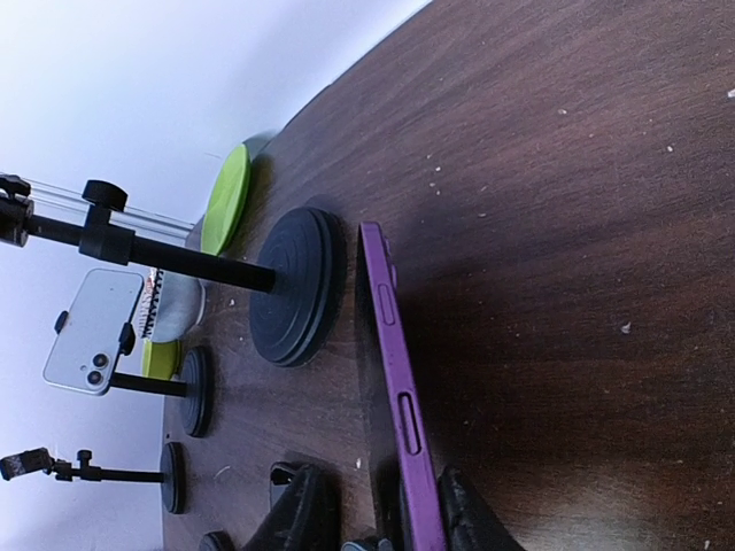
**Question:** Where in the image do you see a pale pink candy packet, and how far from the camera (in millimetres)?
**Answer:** I don't see the pale pink candy packet anywhere in the frame.

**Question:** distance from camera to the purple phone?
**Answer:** 102 millimeters

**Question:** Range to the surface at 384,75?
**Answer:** 248 millimeters

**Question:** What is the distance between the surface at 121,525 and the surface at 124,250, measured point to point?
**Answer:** 714 millimeters

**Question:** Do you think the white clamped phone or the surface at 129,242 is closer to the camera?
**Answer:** the surface at 129,242

